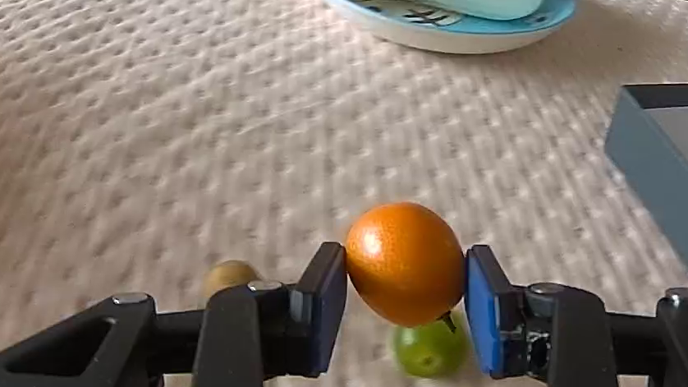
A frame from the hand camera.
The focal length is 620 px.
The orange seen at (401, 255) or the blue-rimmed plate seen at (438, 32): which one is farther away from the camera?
The blue-rimmed plate is further.

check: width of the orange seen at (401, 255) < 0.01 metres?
no

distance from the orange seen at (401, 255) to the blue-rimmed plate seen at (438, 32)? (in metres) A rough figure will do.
roughly 0.25 metres

